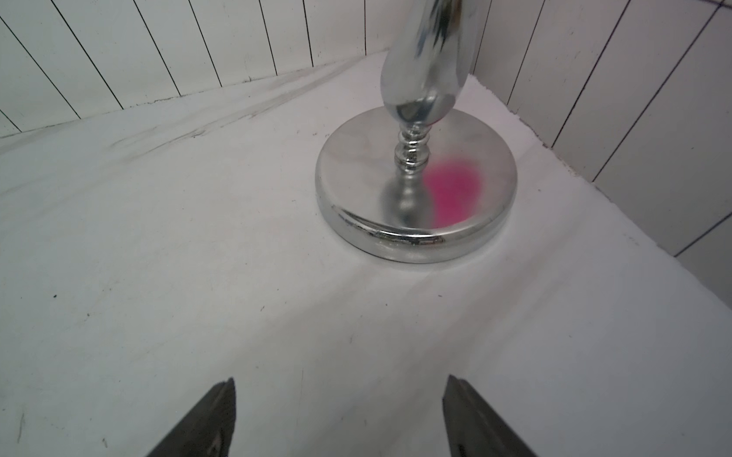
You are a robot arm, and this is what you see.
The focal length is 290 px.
Ranking point (158, 98) and point (656, 68) by depth, the farther comes out as point (158, 98).
From the lens, the stand at (414, 224) is about 19.3cm away.
From the viewpoint of this photo, point (144, 175) is 25.8cm away.
The segment joining point (498, 427) and the stand at (414, 224) has a length of 12.7cm.
Point (220, 207) is at a depth of 23.3cm.
